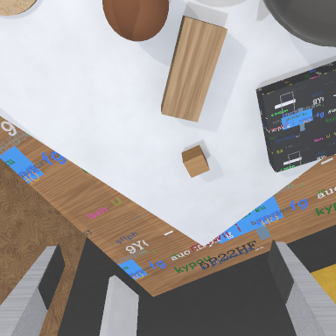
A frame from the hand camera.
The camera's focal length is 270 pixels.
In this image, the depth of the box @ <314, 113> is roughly 29.5 cm.
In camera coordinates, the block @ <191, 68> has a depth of 26.2 cm.
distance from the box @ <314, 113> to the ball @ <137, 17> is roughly 21.3 cm
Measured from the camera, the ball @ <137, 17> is 21.3 cm away.
